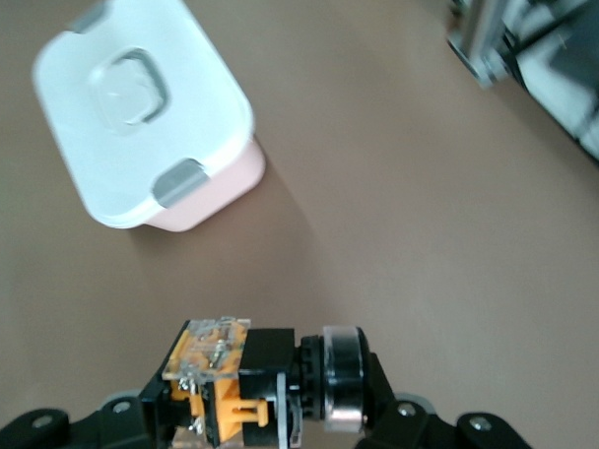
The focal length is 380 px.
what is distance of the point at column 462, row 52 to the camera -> approximately 0.563 m
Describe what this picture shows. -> A white-lidded plastic container sits on a plain brownish surface, with a black and orange gripper mechanism at the bottom edge and part of a metallic and dark object in the upper right corner.
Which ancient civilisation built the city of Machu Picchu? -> The Inca civilisation built Machu Picchu.
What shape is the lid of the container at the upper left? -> A rounded rectangle
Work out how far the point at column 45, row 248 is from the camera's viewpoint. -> approximately 0.645 m
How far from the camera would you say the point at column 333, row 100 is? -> approximately 0.603 m
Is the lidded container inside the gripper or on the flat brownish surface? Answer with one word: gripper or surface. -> Surface
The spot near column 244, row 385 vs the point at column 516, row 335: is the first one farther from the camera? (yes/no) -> no
